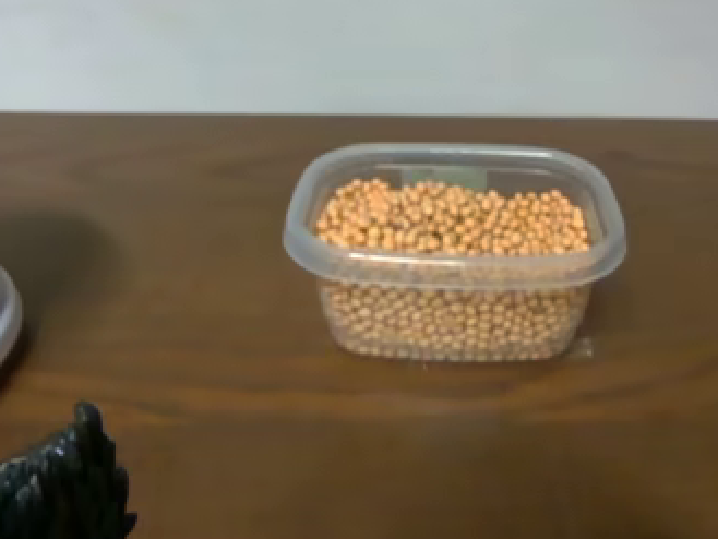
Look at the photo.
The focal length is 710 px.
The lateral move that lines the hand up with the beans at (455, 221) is 0.3cm left.
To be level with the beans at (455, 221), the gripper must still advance 25.9cm.
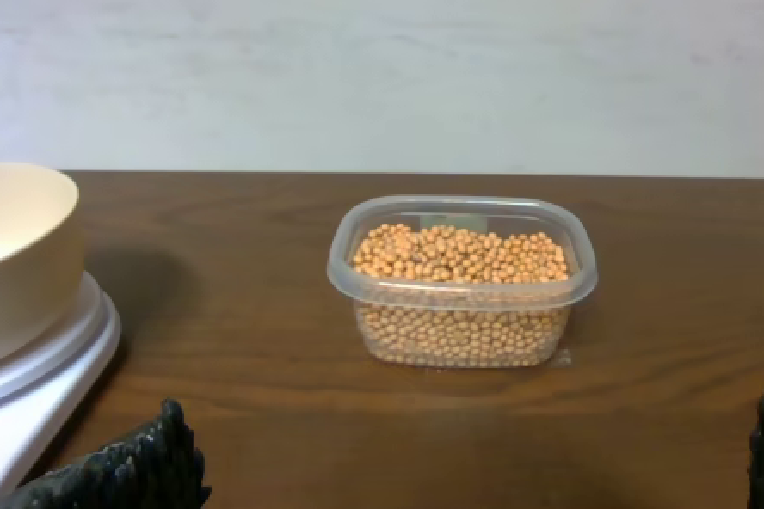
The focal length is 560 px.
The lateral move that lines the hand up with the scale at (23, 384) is 22.8cm left.
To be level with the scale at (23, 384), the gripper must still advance 15.9cm.
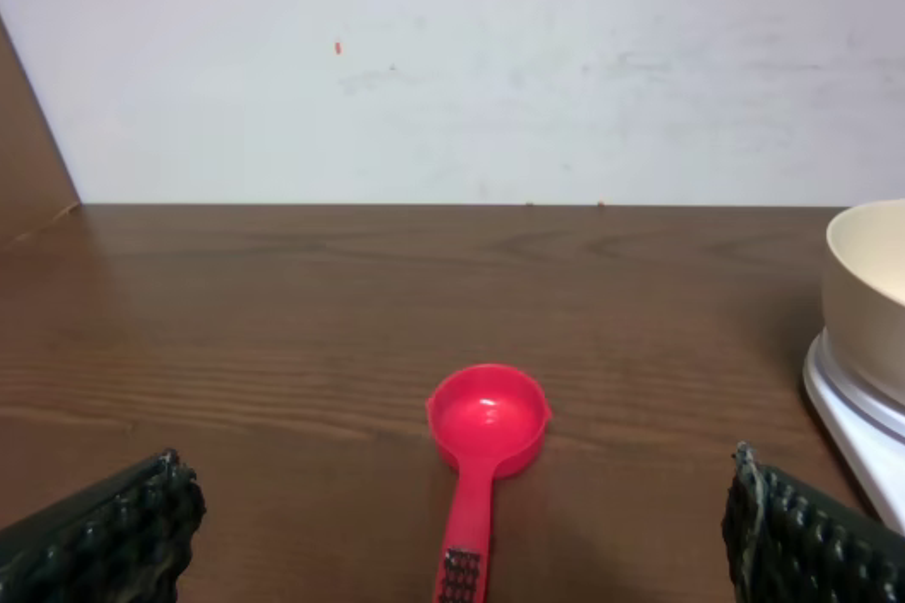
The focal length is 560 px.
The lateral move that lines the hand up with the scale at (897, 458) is 21.2cm right.
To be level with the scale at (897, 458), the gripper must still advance 13.7cm.
